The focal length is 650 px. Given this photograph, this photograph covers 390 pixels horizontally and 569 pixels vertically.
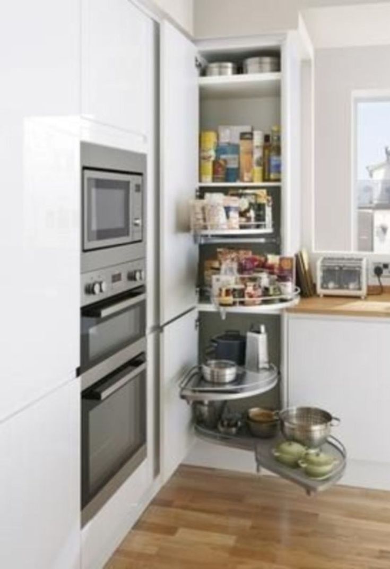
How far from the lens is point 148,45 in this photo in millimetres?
2432

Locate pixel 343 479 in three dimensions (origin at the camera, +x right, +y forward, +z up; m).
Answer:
(0.69, 3.01, -0.91)

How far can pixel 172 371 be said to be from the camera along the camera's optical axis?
107 inches

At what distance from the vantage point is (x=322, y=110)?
11.6ft

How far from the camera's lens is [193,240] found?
3.00 metres

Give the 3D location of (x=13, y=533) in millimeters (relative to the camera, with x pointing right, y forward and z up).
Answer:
(-441, 1567, -605)

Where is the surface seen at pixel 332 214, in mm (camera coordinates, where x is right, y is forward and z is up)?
(764, 3584, 387)

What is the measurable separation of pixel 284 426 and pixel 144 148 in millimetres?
1316

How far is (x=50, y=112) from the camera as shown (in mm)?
1684

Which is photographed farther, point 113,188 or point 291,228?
point 291,228

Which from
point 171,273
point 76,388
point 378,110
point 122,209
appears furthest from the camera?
point 378,110

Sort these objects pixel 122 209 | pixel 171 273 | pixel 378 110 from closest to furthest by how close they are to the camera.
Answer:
pixel 122 209, pixel 171 273, pixel 378 110

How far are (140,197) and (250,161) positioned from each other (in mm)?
878

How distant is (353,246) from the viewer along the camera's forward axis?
362cm

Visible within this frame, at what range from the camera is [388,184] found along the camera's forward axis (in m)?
3.57

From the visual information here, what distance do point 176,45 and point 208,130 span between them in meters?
0.68

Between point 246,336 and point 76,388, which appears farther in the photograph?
point 246,336

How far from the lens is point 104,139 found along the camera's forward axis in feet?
6.73

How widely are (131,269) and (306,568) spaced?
4.04 ft

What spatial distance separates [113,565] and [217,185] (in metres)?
1.72

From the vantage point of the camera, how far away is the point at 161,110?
8.27ft

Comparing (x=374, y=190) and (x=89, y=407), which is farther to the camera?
(x=374, y=190)

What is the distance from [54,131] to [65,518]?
108 centimetres
